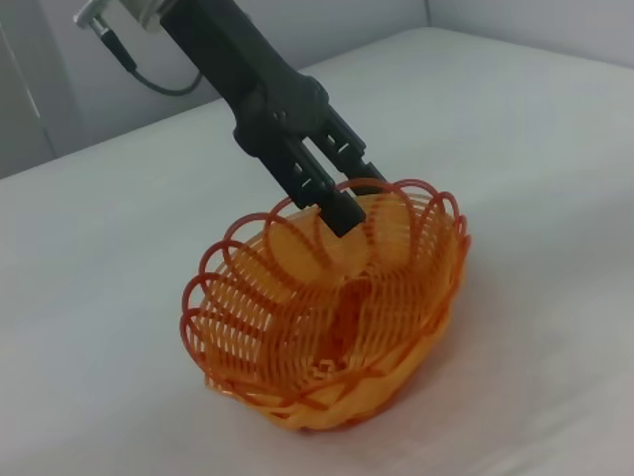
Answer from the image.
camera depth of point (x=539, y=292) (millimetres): 411
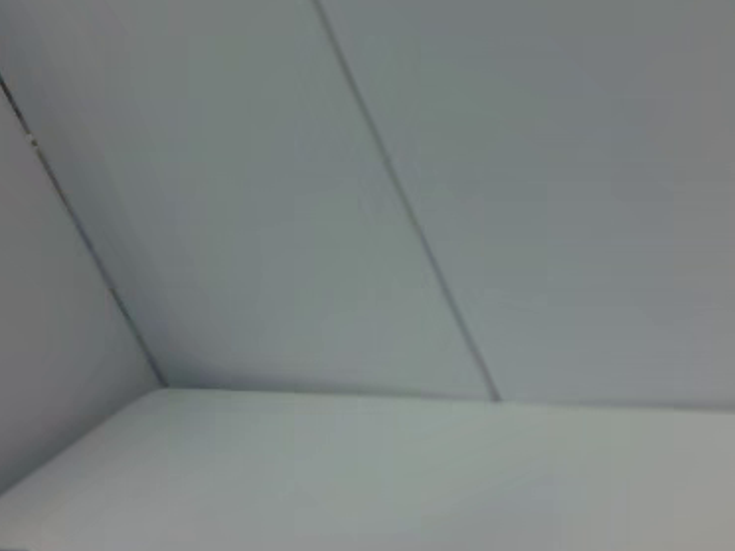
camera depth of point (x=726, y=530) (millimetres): 453
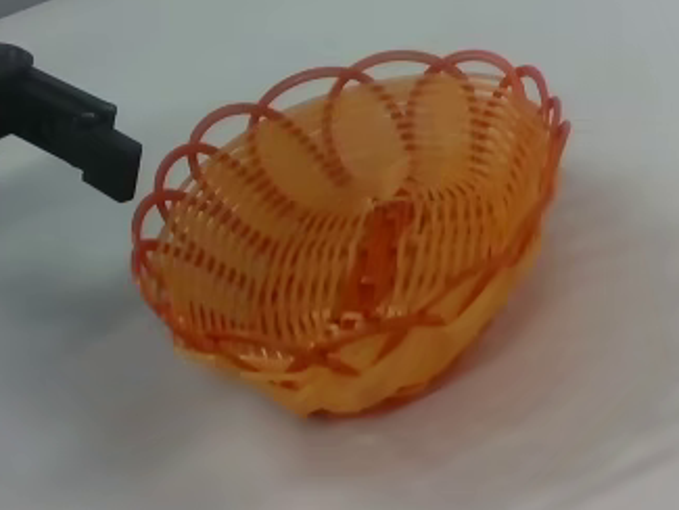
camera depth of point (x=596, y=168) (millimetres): 456
